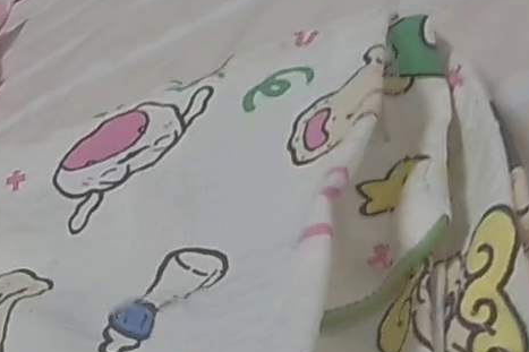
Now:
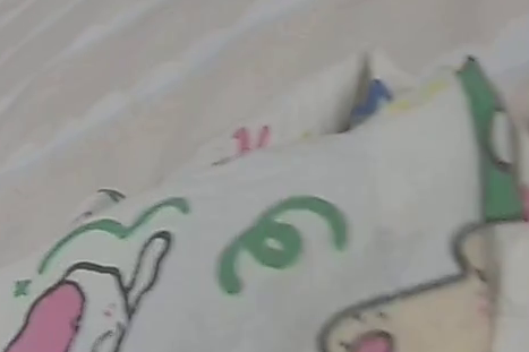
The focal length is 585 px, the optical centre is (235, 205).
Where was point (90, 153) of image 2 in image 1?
[159, 61]
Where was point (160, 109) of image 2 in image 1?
[218, 29]
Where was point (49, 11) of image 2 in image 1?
out of view
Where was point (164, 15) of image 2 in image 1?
out of view
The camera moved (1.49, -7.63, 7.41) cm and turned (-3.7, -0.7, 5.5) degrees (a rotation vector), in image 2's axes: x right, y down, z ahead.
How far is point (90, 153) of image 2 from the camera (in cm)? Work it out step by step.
Match in image 1: (159, 61)
Lens distortion: small
Corrected for the turn = (159, 61) rotated by (3.7, 0.7, -5.5) degrees = (149, 28)
Parallax in y = 28 - 153 = -125 px
Pixels from centre = 28 - 205 = -177 px
Depth = (focal length * move down - pixels from centre * move ahead) / parallax = (585 * (-7.63) - (-177) * 7.41) / (-125) = (-4463.55 - (-1311.57)) / (-125) = -3151.98 / (-125) = 25.2 cm
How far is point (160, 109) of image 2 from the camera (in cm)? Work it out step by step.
Match in image 1: (218, 29)
Lens distortion: small
Corrected for the turn = (218, 29) rotated by (3.7, 0.7, -5.5) degrees = (206, -11)
Parallax in y = -11 - 109 = -120 px
Pixels from centre = -11 - 205 = -216 px
Depth = (focal length * move down - pixels from centre * move ahead) / parallax = (585 * (-7.63) - (-216) * 7.41) / (-120) = (-4463.55 - (-1600.56)) / (-120) = -2862.99 / (-120) = 23.9 cm
